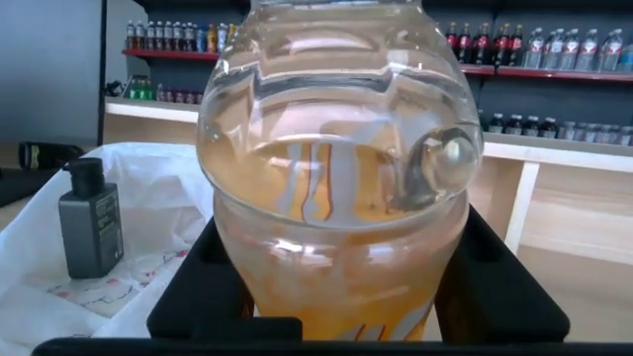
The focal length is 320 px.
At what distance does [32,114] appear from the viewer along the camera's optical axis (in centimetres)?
61.4

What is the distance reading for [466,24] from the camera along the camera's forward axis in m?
1.558

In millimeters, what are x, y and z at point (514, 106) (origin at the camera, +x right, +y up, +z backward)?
(1003, 361, -1625)

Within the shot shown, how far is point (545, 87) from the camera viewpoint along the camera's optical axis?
155.5 cm

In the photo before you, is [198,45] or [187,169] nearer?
[187,169]

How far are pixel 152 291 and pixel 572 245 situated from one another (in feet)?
1.852

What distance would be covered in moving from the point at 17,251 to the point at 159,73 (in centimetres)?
194.3

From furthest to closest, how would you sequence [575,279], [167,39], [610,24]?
[167,39] > [610,24] > [575,279]

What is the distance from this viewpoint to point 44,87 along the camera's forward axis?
0.612m

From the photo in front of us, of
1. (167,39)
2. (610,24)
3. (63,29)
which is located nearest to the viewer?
(63,29)

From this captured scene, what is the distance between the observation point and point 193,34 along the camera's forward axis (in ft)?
6.141

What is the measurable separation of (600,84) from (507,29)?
0.499 meters

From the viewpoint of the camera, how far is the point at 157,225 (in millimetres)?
470

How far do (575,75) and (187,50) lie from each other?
6.462 ft

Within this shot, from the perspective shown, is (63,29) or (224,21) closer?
(63,29)

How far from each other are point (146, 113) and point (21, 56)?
26.6 cm

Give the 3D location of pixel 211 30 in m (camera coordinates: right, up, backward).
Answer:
(-0.607, 0.860, -1.879)

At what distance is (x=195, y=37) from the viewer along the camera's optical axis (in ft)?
6.158

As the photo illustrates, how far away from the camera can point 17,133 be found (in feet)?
2.026

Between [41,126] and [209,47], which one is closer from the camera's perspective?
[41,126]

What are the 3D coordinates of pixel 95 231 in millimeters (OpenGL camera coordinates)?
(-250, -61, -367)

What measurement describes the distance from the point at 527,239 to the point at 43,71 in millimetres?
907

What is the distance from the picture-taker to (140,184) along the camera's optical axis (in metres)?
0.463
